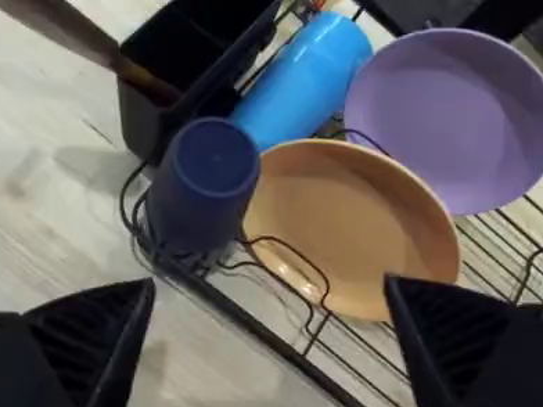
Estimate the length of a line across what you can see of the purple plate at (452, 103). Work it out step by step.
Physical span: about 16.6 cm
Opposite edges: (382, 50), (540, 176)
Span in pixels = sqrt((540 - 382)^2 + (176 - 50)^2) = 202 px
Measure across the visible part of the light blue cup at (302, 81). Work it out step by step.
Physical span: about 6.6 cm
Opposite edges: (277, 57), (333, 112)
Span in pixels = sqrt((333 - 277)^2 + (112 - 57)^2) = 78 px
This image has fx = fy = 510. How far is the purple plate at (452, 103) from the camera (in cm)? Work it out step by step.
Distance from the camera = focal length * physical span / span in pixels = 510 * 16.6 / 202 = 41.9 cm
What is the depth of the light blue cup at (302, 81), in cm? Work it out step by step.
Distance from the camera = focal length * physical span / span in pixels = 510 * 6.6 / 78 = 43.2 cm
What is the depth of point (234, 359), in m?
0.429
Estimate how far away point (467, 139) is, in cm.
44.4
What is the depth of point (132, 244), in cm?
42.7
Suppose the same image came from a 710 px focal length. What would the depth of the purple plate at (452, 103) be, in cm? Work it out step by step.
Distance from the camera = focal length * physical span / span in pixels = 710 * 16.6 / 202 = 58.3 cm
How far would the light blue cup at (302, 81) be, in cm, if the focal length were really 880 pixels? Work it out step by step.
Distance from the camera = focal length * physical span / span in pixels = 880 * 6.6 / 78 = 74.5 cm
